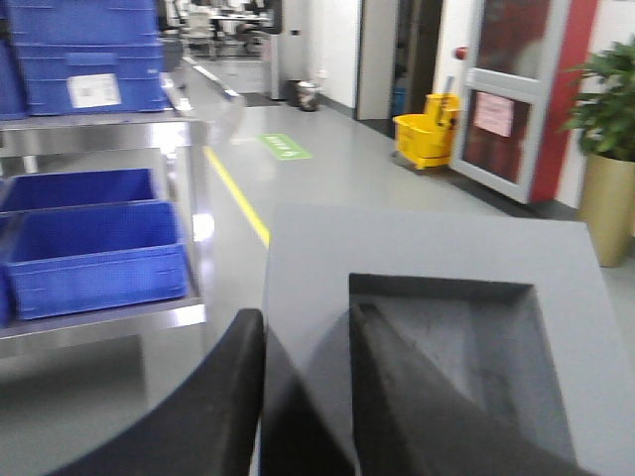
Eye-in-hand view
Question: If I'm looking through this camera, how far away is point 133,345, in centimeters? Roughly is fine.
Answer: 178 cm.

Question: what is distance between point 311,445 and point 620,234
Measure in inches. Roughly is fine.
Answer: 106 in.

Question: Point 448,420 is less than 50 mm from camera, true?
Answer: No.

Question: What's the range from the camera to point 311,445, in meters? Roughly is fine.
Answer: 0.10 m.

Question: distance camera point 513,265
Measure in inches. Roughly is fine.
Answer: 5 in.

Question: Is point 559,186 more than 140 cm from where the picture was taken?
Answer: Yes.

